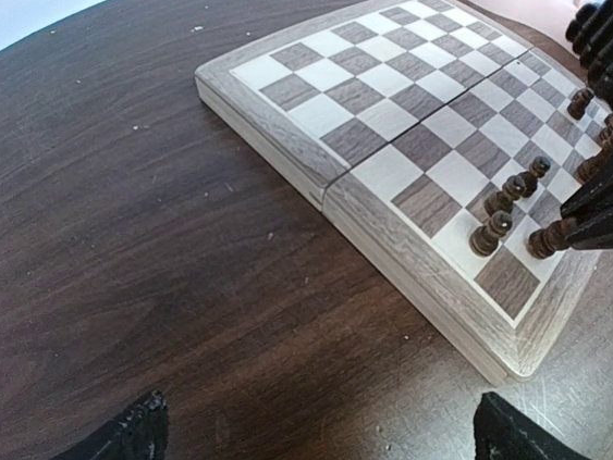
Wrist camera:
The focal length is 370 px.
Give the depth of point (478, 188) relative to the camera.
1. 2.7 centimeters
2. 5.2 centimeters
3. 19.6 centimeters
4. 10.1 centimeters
3. 19.6 centimeters
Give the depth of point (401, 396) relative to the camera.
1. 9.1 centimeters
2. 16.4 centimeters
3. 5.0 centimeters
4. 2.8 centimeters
2. 16.4 centimeters
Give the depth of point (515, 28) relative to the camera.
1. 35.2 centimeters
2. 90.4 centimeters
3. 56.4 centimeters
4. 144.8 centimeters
1. 35.2 centimeters
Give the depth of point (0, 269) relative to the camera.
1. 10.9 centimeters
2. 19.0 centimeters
2. 19.0 centimeters
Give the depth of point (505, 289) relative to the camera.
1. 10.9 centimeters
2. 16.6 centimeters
2. 16.6 centimeters
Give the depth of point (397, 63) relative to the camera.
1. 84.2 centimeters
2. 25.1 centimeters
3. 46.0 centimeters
2. 25.1 centimeters
